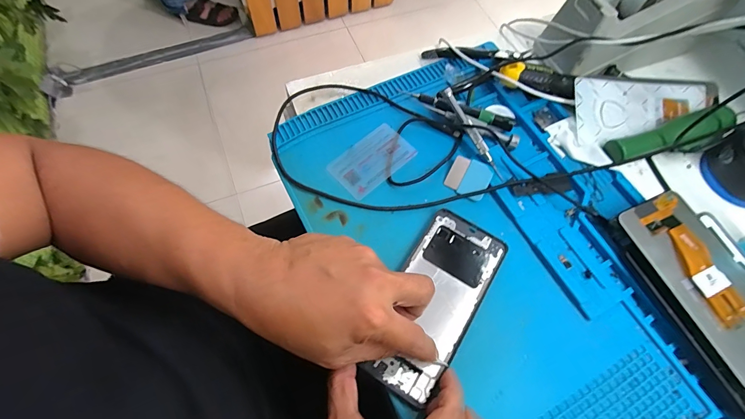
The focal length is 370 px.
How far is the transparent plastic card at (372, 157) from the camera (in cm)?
39.1
